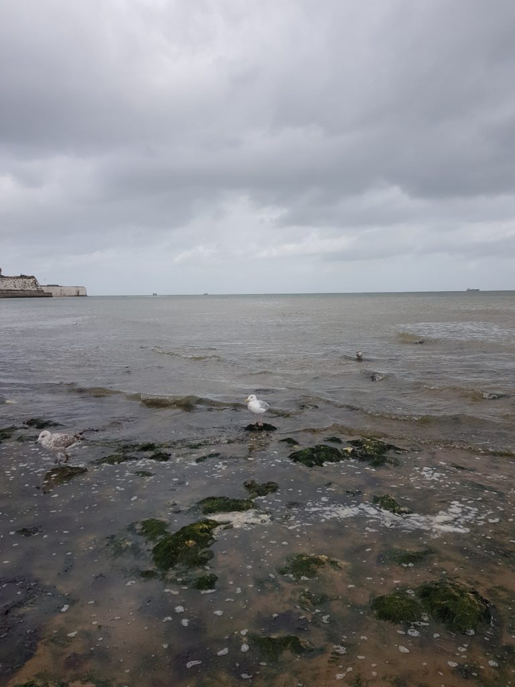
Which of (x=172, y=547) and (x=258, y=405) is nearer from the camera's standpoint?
(x=172, y=547)

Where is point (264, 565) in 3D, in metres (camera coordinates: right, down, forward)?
(0.09, 2.95, 5.43)

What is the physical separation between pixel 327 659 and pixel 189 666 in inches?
52.8

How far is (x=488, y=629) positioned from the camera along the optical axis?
4305 millimetres

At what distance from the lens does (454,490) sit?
7.43m

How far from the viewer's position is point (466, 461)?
29.4 feet

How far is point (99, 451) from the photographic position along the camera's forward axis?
32.5 feet

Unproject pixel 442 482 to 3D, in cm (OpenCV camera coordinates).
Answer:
(354, 264, 781)

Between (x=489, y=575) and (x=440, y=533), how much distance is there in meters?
0.97

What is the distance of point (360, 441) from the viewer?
9977 mm

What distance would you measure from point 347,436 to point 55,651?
8.01 m

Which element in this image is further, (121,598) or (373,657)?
(121,598)

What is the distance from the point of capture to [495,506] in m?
6.84

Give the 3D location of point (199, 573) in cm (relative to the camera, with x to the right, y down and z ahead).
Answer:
(-75, 298, 530)

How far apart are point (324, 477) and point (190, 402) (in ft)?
23.9

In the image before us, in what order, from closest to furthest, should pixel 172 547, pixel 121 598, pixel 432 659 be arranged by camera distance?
pixel 432 659 → pixel 121 598 → pixel 172 547

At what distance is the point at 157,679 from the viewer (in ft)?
12.5

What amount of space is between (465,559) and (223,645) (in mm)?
3378

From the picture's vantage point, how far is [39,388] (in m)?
17.0

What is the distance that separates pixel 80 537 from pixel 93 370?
52.0ft

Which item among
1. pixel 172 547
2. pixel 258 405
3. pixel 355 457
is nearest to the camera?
pixel 172 547

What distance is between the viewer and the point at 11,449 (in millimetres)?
9906
